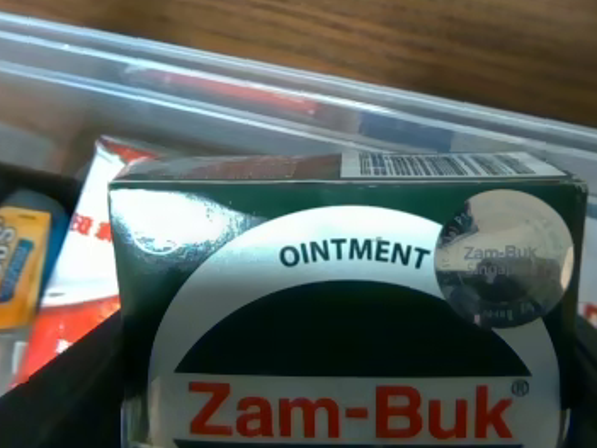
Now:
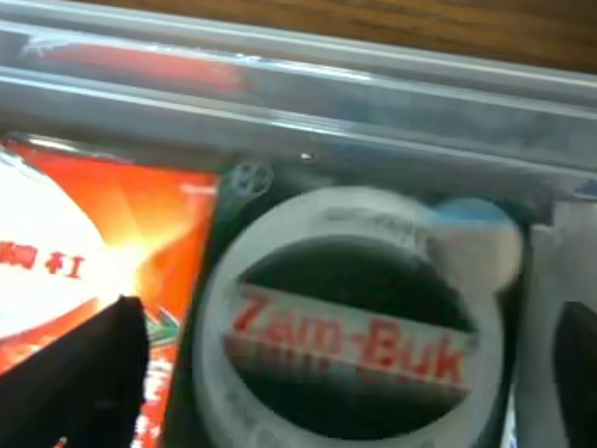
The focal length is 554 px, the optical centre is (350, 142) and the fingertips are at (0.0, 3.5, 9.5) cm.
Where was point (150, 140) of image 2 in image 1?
[212, 144]
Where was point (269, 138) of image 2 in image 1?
[316, 150]
